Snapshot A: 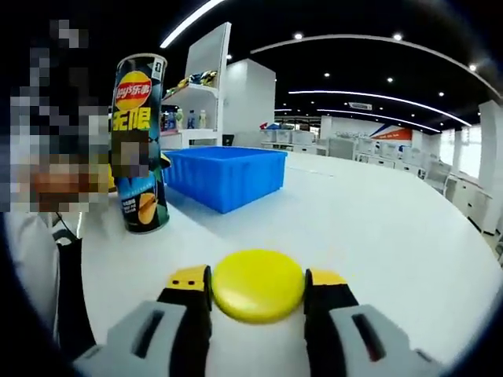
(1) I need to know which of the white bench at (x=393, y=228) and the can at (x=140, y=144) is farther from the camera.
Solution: the white bench
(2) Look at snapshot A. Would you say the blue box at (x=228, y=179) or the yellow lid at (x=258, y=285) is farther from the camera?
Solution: the blue box
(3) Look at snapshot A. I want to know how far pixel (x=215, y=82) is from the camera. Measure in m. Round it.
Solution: 1.19 m
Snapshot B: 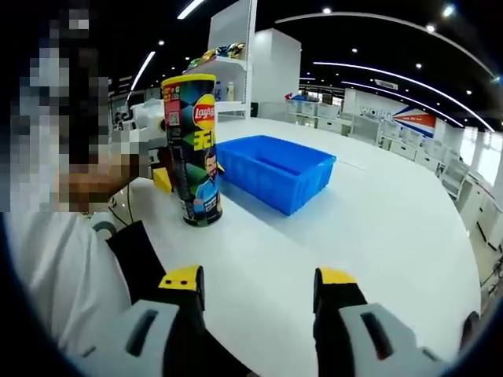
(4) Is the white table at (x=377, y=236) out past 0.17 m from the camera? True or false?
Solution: true
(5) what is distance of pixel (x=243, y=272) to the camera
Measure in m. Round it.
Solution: 0.17 m
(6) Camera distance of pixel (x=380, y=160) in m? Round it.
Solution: 0.60 m
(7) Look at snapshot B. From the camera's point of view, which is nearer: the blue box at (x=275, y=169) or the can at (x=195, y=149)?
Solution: the can
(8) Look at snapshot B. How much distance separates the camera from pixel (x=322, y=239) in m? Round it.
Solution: 0.22 m
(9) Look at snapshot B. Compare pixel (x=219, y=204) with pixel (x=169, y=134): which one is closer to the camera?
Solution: pixel (x=169, y=134)
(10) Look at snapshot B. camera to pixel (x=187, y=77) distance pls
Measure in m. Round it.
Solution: 0.13 m
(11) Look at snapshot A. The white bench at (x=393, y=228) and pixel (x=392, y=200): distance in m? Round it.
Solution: 0.14 m
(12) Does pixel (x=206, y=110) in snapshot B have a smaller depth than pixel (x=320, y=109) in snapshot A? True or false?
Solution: true
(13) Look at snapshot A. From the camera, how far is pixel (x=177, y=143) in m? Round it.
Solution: 1.13 m
